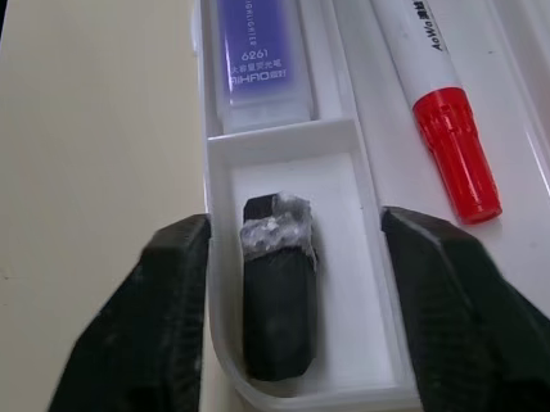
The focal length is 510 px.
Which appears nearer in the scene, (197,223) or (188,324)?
(188,324)

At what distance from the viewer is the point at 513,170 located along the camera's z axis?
135mm

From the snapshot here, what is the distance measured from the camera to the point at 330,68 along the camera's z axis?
0.15m

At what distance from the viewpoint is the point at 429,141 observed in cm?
13.3

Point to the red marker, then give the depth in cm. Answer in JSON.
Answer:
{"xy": [410, 31], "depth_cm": 14.1}

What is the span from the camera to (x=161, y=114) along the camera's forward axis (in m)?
0.15

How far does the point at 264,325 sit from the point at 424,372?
3.4 cm

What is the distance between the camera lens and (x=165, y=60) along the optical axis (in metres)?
0.16

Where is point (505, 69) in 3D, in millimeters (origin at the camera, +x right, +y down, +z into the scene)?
(66, -39, 145)

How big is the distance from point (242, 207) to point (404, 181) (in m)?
0.04

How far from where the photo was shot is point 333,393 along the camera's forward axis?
4.61 inches

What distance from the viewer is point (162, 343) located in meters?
0.07

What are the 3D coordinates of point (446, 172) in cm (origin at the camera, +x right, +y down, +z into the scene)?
(4.3, -0.9, 12.9)

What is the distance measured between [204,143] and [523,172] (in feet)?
0.27

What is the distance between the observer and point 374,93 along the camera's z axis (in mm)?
146

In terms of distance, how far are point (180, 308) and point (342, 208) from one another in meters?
0.07

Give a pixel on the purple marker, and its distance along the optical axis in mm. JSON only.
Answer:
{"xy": [258, 16], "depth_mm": 140}

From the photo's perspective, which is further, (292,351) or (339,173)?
(339,173)

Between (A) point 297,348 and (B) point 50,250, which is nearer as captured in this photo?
(A) point 297,348
